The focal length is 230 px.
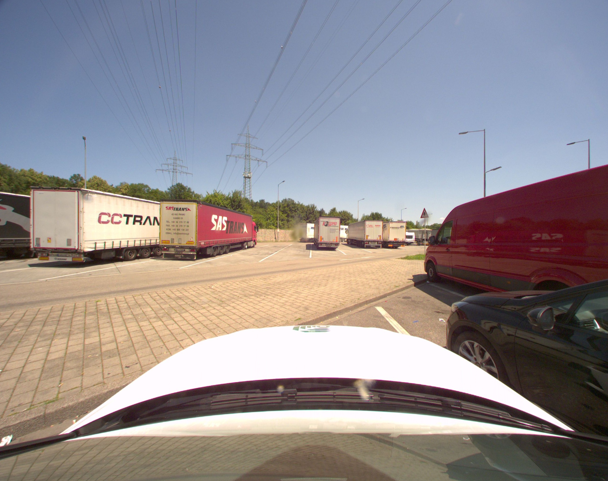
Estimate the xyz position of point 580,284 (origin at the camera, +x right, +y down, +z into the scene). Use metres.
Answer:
(1.81, 0.30, 1.51)

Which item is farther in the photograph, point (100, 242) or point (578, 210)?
point (100, 242)

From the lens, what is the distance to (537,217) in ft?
13.2

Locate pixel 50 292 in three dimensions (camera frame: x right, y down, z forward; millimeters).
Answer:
(-7570, 1526, 6672)

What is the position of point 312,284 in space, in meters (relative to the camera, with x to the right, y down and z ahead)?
(0.13, 1.38, 6.99)

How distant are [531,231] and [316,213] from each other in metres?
57.6

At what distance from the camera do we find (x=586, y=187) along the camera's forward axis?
331 cm

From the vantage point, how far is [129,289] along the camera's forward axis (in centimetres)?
681

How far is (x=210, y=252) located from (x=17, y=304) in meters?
11.8

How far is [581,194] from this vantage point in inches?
133

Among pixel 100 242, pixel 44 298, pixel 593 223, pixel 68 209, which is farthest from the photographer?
pixel 100 242

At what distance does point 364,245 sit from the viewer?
33785 millimetres

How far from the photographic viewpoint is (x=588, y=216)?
3.25 metres

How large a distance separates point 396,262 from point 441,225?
225 inches

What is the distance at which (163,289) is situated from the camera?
6.11 m

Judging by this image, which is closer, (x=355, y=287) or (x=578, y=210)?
(x=578, y=210)

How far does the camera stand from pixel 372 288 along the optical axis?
6.60m

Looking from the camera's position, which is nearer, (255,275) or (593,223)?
(593,223)

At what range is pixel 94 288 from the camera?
23.3 feet

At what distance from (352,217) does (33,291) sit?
71738 mm

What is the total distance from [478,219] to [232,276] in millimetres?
8201

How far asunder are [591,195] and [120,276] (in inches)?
542

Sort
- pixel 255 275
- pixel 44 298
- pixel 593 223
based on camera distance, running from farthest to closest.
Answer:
1. pixel 255 275
2. pixel 44 298
3. pixel 593 223
